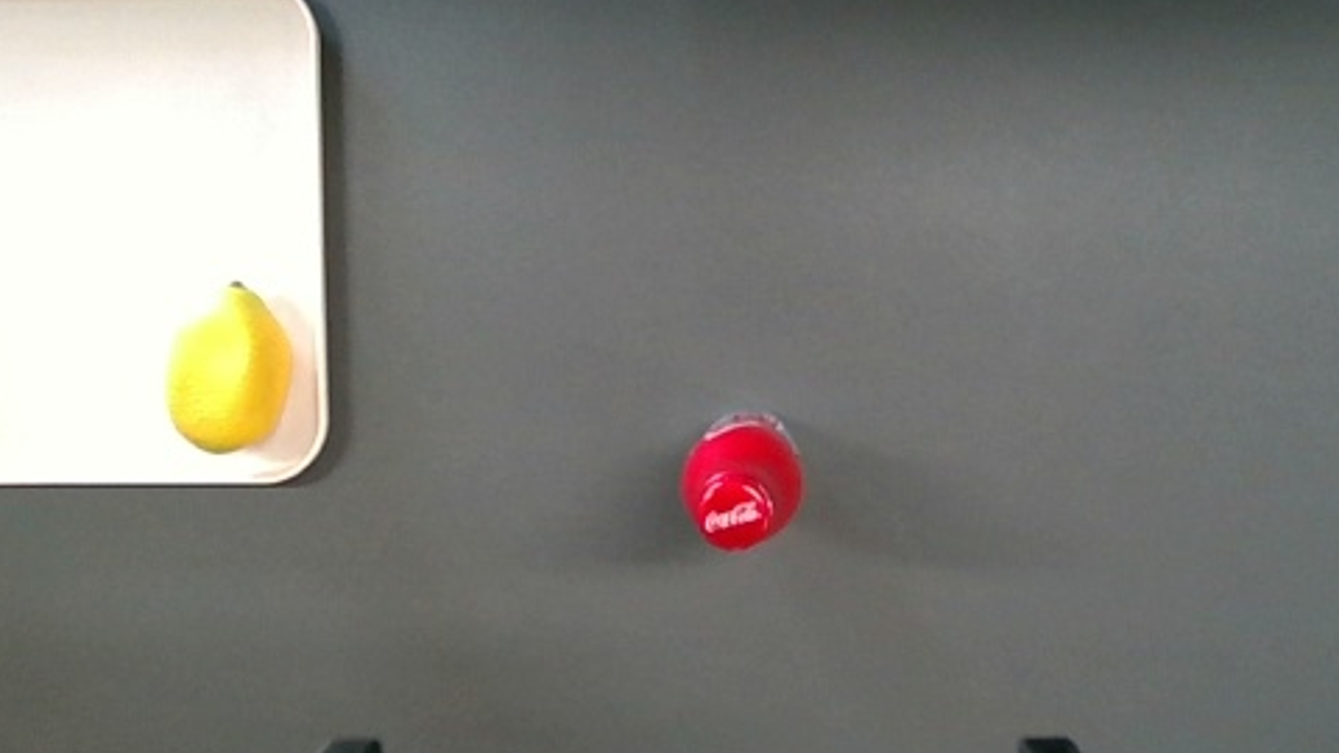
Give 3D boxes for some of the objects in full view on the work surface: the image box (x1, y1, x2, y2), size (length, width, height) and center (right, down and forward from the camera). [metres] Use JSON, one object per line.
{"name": "red Coca-Cola bottle", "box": [683, 413, 803, 552], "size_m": [0.045, 0.044, 0.154], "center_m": [0.035, 0.041, 0.489]}

